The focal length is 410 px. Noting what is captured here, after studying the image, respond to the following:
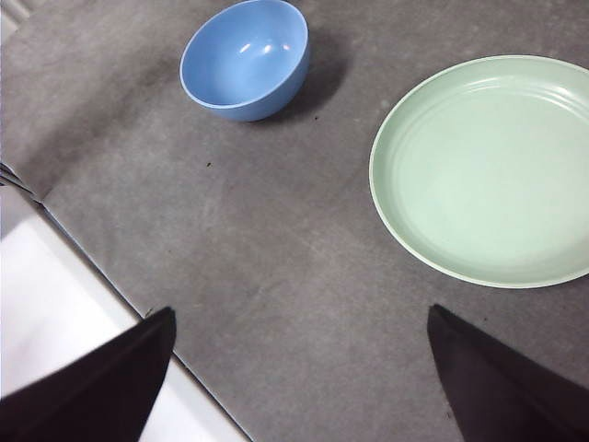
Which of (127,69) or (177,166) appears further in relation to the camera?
(127,69)

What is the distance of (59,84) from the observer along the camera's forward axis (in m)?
0.569

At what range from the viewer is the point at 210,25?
1.462ft

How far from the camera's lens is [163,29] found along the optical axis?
55.0 cm

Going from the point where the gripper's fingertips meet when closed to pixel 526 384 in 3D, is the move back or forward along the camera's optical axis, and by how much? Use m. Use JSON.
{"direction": "back", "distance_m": 0.044}

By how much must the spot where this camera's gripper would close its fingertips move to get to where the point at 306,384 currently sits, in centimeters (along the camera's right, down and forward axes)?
(0.3, 9.7, 19.6)

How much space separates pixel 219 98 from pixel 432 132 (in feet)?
0.732

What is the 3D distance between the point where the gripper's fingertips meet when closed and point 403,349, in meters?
0.210

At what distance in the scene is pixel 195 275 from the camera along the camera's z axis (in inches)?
15.21

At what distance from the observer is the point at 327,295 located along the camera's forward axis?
342 millimetres

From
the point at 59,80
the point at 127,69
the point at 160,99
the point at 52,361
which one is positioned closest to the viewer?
the point at 52,361

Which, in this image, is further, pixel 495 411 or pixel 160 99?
pixel 160 99

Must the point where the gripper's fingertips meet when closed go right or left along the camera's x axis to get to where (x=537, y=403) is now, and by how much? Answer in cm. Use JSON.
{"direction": "right", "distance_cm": 4.1}

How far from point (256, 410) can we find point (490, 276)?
0.202 m

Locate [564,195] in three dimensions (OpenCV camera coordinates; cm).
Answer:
(19.7, -1.8, 31.3)

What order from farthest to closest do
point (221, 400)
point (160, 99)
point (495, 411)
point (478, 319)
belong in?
point (160, 99) > point (221, 400) > point (478, 319) > point (495, 411)

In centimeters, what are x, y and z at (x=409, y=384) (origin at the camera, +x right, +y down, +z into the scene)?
(7.7, 11.8, 29.8)

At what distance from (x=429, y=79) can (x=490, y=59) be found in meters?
0.052

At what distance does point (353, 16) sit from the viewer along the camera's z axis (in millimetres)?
457

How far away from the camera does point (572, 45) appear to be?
0.363 metres

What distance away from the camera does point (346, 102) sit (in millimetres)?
413

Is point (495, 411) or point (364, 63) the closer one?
point (495, 411)

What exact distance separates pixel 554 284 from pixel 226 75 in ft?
1.221

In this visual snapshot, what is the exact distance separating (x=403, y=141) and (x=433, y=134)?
0.027 metres

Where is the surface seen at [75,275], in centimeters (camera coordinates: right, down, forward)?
(-23.2, 5.8, 42.9)

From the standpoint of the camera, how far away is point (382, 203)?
33.8cm

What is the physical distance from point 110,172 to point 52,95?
7.44 inches
